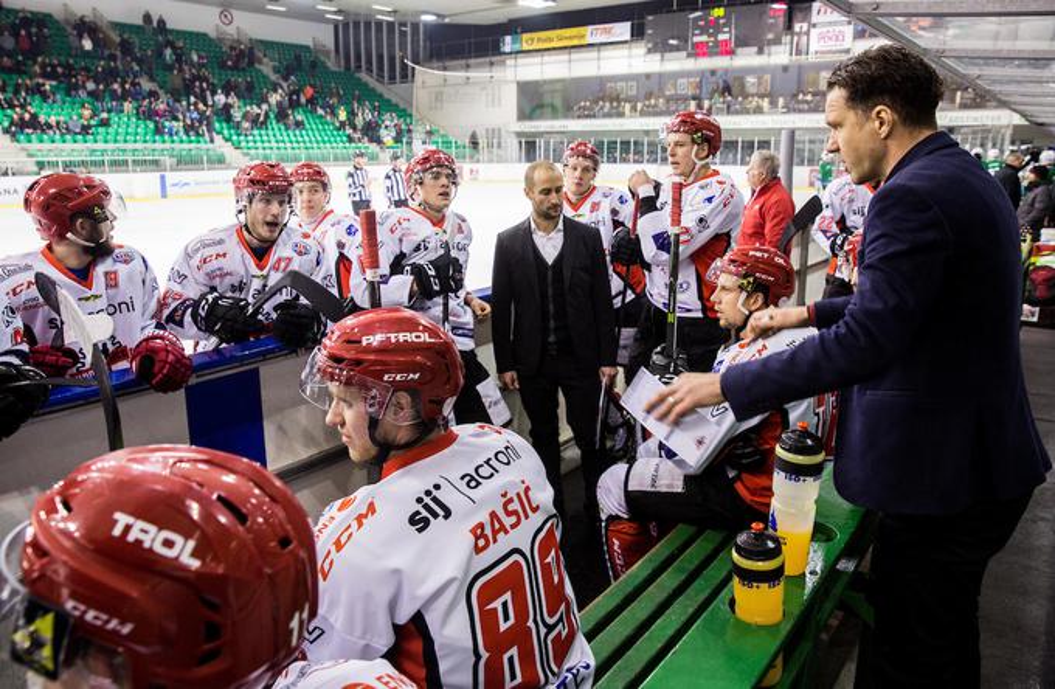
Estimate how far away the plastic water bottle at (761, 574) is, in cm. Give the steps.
Edges: (758, 522), (757, 626)
Physical size ≈ 26.3 cm
Size in pixels = √((758 - 757)² + (626 - 522)²) = 104 px
Focal length ≈ 780 px
Depth = focal length × physical size / size in pixels = 780 × 26.3 / 104 = 197.2 cm
